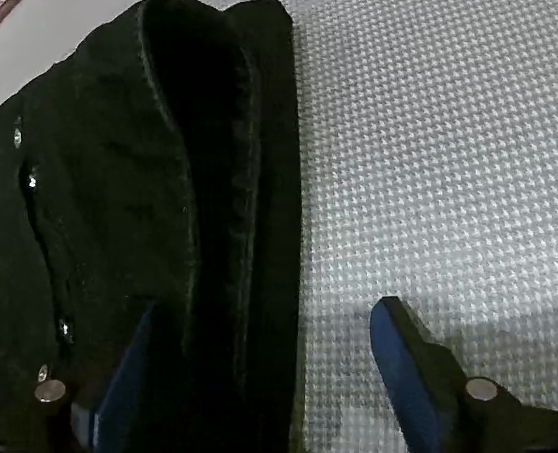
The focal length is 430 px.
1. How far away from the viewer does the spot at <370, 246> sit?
Roughly 12.9 centimetres from the viewpoint.
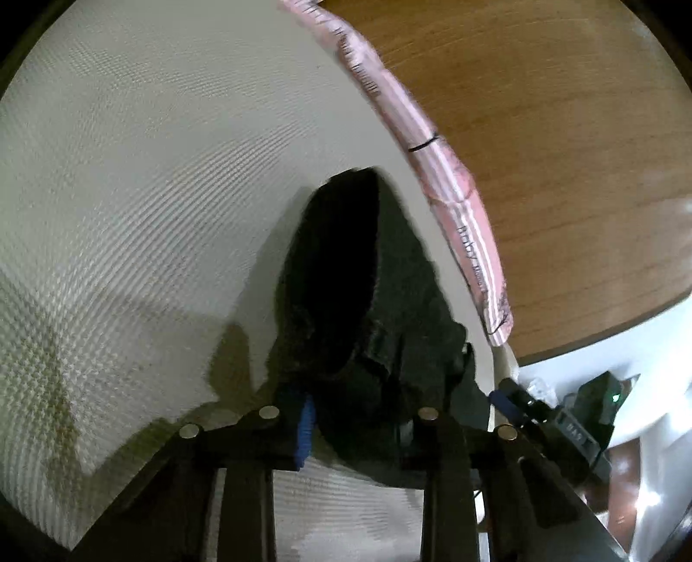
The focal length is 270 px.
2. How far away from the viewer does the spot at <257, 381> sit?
Roughly 12.4 centimetres from the viewpoint.
